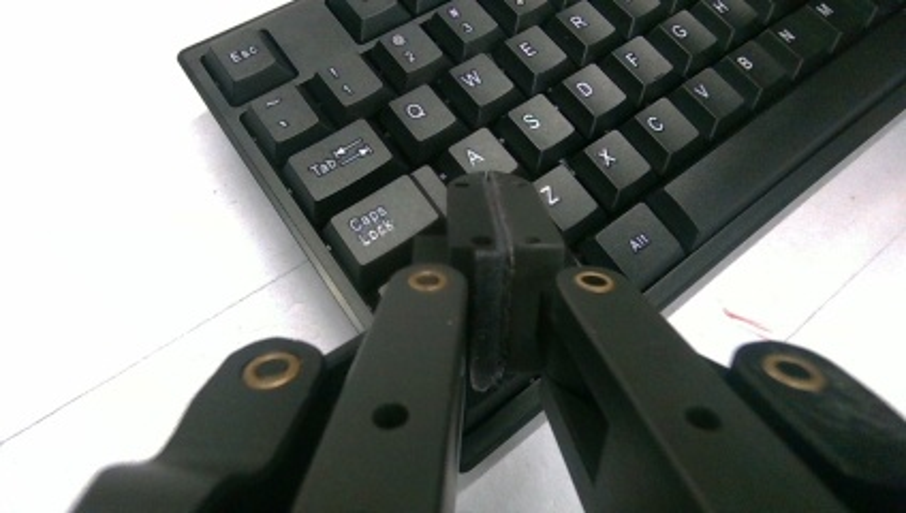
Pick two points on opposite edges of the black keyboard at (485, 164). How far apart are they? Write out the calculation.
Actual span ≈ 15.8 cm
Opposite edges: (246, 164), (834, 164)
Span in the image = 834 - 246 = 588 px
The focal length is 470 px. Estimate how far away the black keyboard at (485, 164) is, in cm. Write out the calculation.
Distance = focal length × actual span / span in the image = 470 × 15.8 / 588 = 12.6 cm
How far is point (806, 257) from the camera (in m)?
0.132
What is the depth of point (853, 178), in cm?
14.4
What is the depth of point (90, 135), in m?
0.130
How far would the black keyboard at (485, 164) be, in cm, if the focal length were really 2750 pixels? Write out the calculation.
Distance = focal length × actual span / span in the image = 2750 × 15.8 / 588 = 73.9 cm
